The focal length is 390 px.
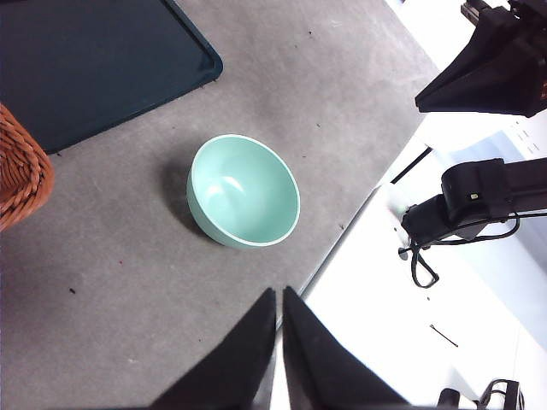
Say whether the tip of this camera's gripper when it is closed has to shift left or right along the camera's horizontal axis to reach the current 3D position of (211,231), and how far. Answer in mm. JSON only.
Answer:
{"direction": "left", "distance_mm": 64}

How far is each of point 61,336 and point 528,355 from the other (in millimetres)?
670

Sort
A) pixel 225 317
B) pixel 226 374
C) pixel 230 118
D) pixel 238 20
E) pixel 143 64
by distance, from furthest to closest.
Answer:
pixel 238 20
pixel 230 118
pixel 143 64
pixel 225 317
pixel 226 374

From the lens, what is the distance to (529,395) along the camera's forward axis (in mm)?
583

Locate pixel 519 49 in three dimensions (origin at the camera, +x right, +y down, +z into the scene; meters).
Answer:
(0.166, -0.108, 0.270)

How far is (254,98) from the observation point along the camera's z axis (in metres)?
0.520

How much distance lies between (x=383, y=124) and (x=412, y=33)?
0.387 metres

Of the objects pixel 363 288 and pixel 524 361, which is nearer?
pixel 363 288

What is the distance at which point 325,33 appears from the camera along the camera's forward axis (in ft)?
2.284

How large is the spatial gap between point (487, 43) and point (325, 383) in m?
0.300

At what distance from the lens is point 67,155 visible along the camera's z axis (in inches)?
13.74

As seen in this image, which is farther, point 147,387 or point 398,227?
point 398,227

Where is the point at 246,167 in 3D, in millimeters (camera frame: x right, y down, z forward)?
(-37, -42, 427)

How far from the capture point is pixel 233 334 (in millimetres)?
92

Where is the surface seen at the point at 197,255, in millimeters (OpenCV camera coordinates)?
(-81, 49, 379)

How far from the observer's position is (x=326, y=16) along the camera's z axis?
0.724 m

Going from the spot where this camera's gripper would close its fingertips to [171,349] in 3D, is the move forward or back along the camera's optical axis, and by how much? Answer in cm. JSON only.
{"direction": "forward", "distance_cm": 20.7}

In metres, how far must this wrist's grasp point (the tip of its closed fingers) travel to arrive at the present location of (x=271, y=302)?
0.016

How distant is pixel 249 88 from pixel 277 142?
0.277 feet

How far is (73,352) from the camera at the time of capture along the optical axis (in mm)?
291

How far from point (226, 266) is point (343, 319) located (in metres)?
0.155

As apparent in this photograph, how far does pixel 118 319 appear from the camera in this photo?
1.040ft

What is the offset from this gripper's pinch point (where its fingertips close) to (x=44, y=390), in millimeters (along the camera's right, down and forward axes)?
(-166, 100, 149)

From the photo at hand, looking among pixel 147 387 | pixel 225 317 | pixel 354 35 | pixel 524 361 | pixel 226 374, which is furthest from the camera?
pixel 354 35

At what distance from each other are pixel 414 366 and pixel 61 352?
38.9 cm

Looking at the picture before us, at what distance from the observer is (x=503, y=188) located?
463mm
